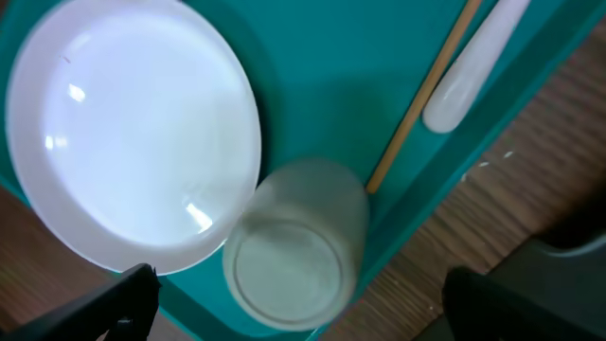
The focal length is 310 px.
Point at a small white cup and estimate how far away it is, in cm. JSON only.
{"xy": [294, 250], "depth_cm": 12.1}
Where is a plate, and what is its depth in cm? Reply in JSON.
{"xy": [133, 133], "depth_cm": 22.1}
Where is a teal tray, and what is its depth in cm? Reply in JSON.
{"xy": [360, 76], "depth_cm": 19.0}
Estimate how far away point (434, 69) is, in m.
0.178
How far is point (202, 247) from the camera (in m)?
0.209
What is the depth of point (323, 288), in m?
0.121
